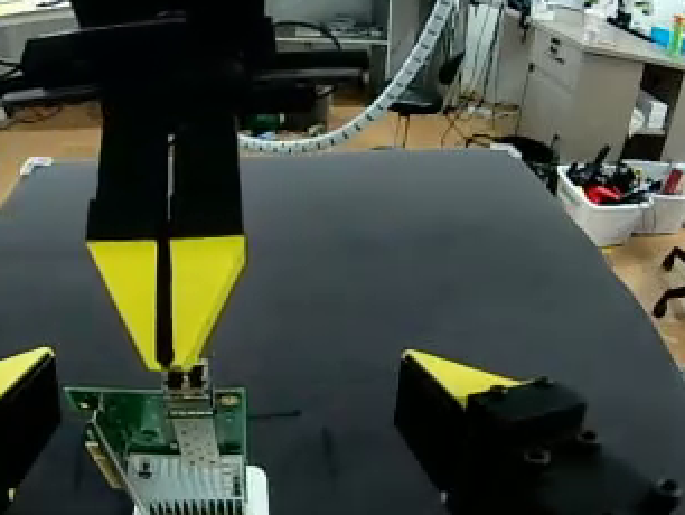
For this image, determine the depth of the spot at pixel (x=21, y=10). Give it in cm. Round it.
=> 176
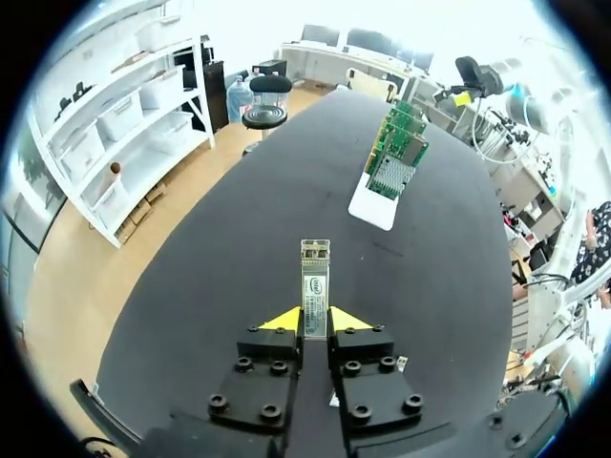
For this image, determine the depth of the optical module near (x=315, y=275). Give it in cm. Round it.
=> 10
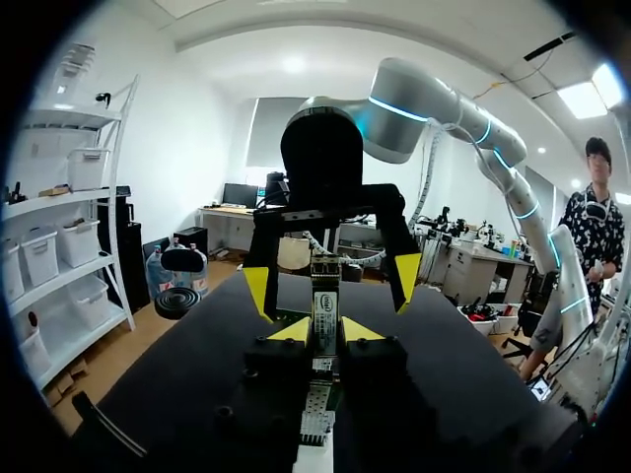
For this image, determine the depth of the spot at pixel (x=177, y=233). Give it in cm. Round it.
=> 196
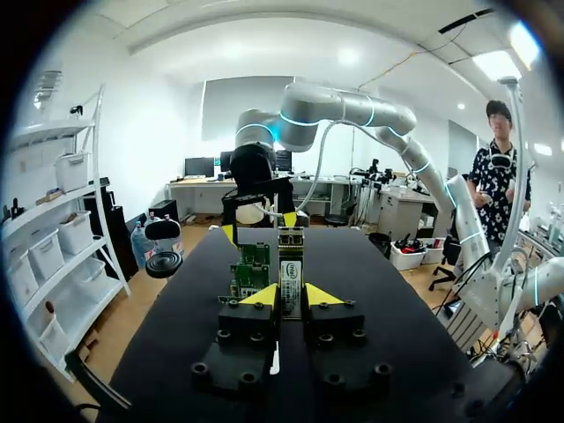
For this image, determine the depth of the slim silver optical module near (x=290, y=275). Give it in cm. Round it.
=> 11
